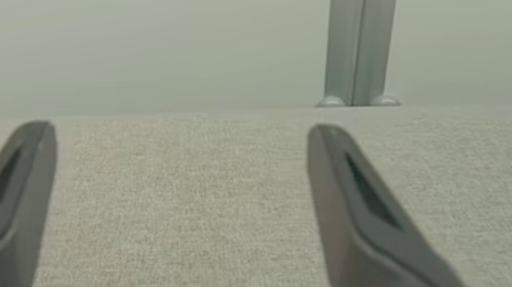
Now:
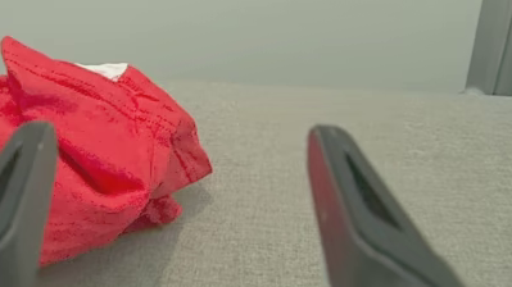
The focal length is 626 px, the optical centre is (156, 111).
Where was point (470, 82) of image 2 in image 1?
[327, 91]
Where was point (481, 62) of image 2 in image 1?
[336, 69]
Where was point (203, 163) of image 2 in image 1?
out of view
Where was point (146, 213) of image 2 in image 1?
out of view
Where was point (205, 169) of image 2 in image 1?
out of view
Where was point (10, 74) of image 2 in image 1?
out of view
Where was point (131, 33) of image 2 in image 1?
out of view
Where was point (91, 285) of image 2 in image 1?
out of view
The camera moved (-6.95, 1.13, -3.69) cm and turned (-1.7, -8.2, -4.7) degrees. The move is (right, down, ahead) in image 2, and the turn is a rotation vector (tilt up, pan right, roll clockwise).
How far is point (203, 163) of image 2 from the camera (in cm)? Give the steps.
Match in image 1: out of view, so can't triangulate
Estimated depth ≈ 36.4 cm
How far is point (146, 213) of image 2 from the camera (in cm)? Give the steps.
Match in image 1: out of view, so can't triangulate
Estimated depth ≈ 34.5 cm
